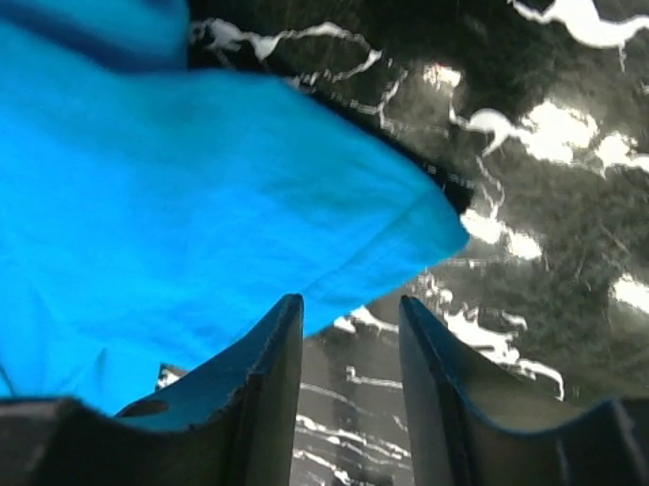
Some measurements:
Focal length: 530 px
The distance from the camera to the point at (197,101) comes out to 13.9 cm.
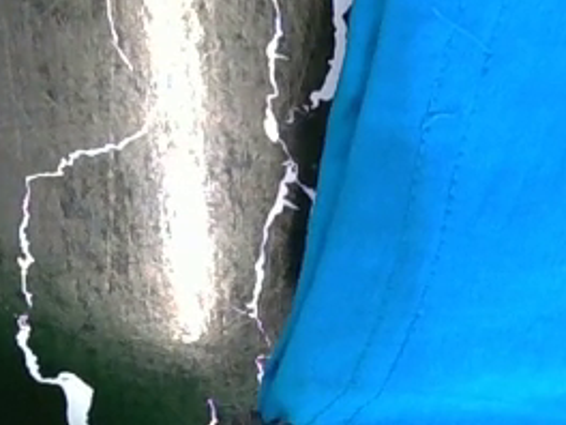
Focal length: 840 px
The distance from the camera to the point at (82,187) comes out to 16.4 cm.
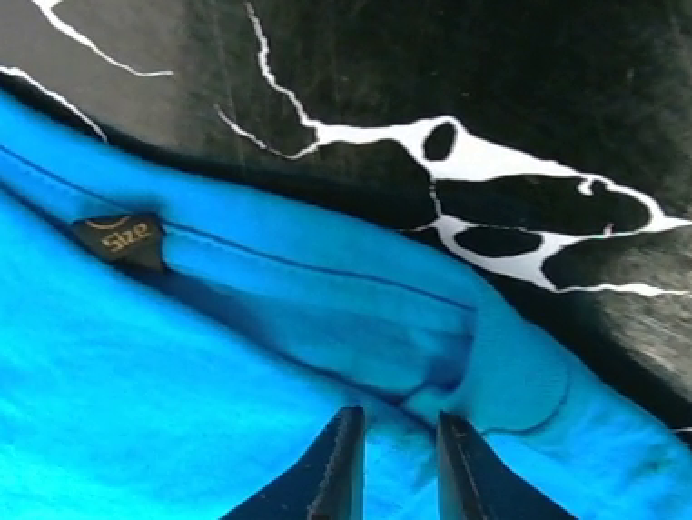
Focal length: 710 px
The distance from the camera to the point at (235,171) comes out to 12.8 cm.
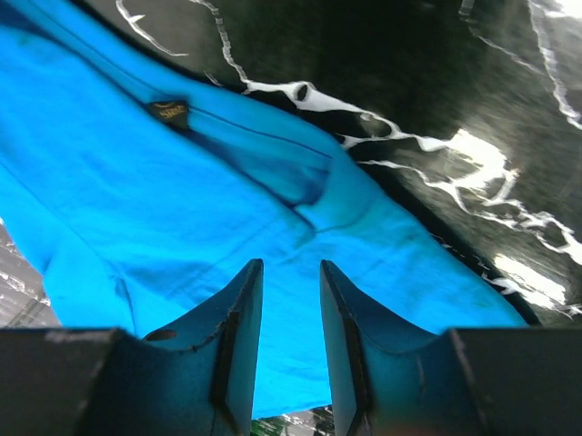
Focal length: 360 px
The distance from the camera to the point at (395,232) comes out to 15.3 cm.
